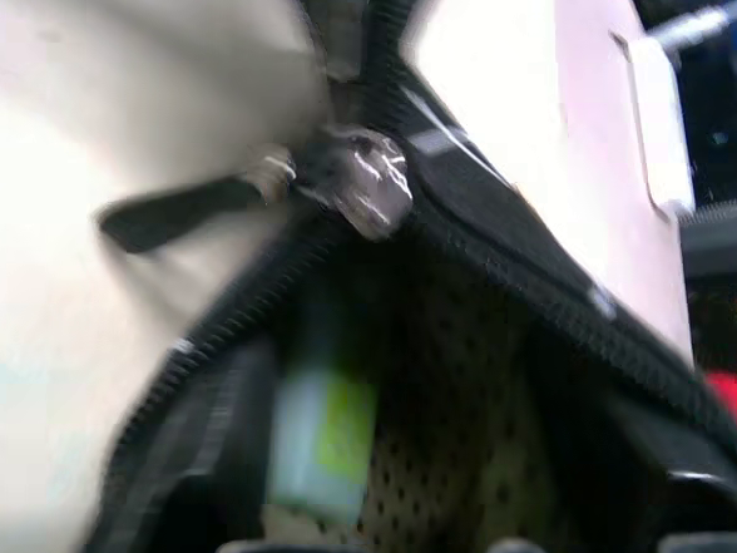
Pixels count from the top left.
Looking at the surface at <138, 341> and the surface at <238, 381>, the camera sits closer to the surface at <238, 381>.
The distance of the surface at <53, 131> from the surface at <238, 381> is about 8.8 centimeters.
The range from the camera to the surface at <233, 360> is 6.6 centimeters.
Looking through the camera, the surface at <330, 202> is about 7.2 centimeters away.
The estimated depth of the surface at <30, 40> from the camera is 11.2 centimeters.
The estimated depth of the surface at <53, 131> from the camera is 11.2 centimeters.
